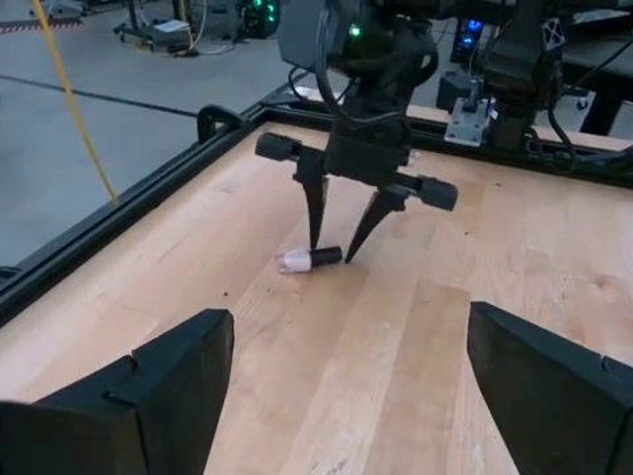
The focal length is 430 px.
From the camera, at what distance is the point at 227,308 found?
0.363 metres

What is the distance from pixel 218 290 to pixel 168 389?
319 millimetres

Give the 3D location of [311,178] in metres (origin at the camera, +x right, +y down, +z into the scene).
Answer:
(-0.004, -0.051, 0.373)

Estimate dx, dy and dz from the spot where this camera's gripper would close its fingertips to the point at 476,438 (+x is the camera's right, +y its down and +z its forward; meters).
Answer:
(0.096, 0.111, 0.167)

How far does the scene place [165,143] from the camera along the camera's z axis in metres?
2.587

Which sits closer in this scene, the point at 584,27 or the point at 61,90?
the point at 584,27

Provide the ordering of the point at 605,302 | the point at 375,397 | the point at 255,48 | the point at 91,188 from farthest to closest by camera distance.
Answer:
1. the point at 255,48
2. the point at 91,188
3. the point at 605,302
4. the point at 375,397

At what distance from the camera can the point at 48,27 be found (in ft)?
3.164

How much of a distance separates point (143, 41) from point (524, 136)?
459.8 cm

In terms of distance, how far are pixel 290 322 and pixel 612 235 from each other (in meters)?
0.371

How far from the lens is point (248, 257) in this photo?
416 millimetres

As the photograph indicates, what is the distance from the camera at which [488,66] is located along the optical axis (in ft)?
1.769

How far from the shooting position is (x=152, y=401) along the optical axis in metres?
0.063

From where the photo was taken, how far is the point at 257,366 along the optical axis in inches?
12.47

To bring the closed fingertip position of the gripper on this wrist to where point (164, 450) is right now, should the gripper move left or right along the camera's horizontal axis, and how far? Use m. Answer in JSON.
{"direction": "left", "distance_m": 0.033}

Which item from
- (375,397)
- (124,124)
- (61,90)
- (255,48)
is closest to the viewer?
(375,397)

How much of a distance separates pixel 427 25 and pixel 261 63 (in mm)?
3898

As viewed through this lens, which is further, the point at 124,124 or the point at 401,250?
the point at 124,124

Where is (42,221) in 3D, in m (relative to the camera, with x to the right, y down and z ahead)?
(-1.244, -0.075, 1.909)

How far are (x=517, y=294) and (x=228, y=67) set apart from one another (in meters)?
3.856

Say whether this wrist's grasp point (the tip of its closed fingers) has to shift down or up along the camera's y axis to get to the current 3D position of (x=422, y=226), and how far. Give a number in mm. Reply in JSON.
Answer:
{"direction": "up", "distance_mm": 32}

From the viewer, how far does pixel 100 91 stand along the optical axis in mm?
3235

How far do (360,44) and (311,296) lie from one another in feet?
0.676

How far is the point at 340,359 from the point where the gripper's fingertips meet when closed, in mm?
227

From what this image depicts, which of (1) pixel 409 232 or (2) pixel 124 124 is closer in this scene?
(1) pixel 409 232

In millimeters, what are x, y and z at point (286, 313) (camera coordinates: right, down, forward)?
(-25, 64, 360)

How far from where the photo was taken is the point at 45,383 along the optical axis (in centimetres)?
29.7
